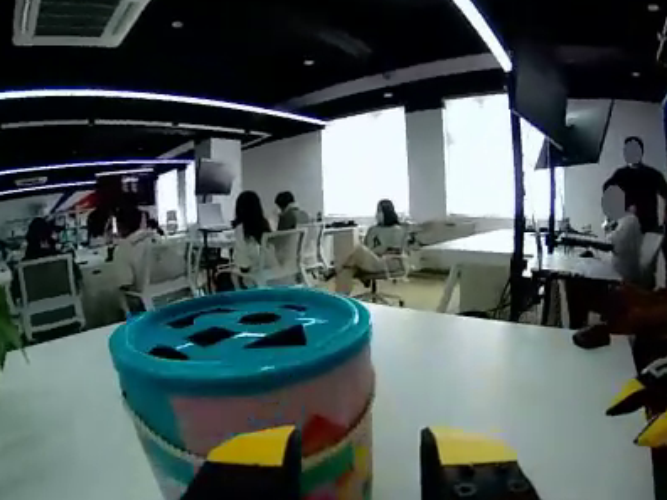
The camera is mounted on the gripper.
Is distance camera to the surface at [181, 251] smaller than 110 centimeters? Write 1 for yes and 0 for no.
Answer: 0
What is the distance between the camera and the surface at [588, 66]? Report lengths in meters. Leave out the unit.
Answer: 2.878
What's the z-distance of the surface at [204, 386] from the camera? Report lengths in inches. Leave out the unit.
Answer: 6.3
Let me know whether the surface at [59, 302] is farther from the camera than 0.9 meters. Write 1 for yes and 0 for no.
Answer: 1
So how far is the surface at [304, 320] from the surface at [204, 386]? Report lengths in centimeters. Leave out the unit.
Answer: 11.7
